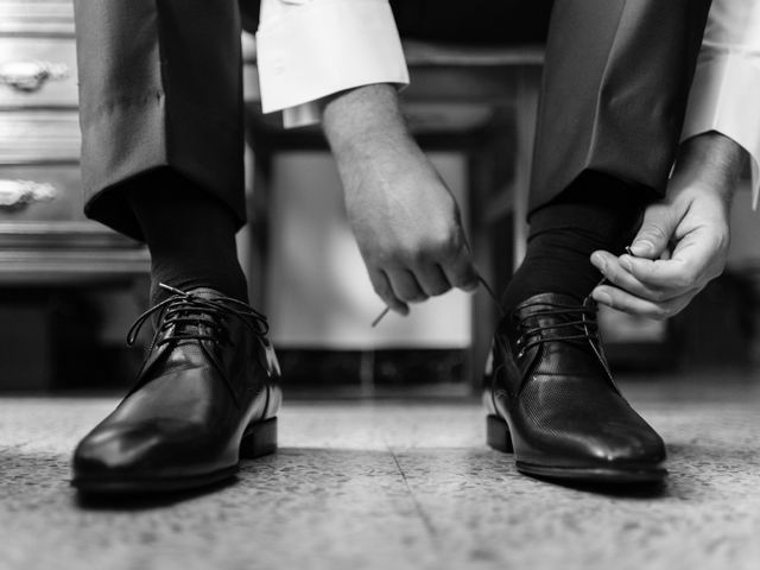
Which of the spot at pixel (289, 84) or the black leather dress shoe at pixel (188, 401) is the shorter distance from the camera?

The black leather dress shoe at pixel (188, 401), I think.

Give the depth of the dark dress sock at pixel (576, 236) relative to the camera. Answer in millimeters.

Looks like 902 mm.

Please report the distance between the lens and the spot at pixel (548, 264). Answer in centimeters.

Approximately 91.1 cm.

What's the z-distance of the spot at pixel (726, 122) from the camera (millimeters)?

The depth is 948 mm.

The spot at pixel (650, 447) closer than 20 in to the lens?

No

